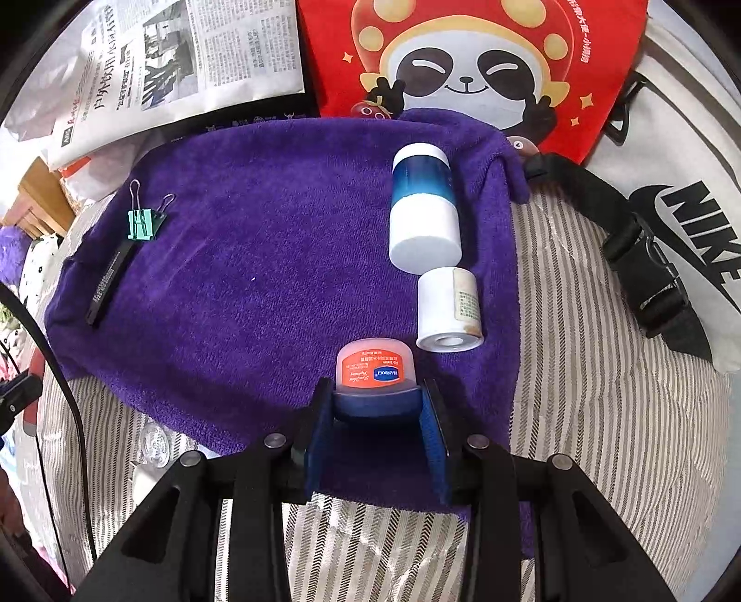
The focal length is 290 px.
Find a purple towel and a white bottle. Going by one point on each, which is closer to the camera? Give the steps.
Purple towel: pixel (259, 260), depth ≈ 16.1 cm
White bottle: pixel (450, 310), depth ≈ 11.3 cm
Comparison: 11.3 < 16.1
Closer to the camera: white bottle
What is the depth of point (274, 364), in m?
0.136
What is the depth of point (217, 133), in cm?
17.9
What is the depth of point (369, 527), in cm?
10.7
